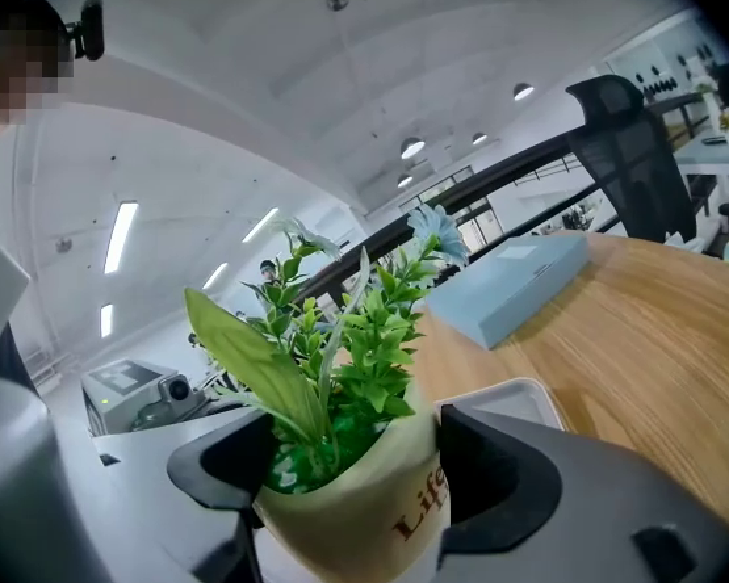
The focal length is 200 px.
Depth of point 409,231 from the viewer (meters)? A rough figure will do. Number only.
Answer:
0.63
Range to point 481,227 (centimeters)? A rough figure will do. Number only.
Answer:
669
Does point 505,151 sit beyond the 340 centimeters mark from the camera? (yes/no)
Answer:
Yes.
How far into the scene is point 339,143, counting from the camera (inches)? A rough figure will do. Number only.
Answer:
156
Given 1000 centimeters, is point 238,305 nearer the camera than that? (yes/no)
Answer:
Yes.
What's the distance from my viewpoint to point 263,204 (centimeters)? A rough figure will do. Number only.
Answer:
466
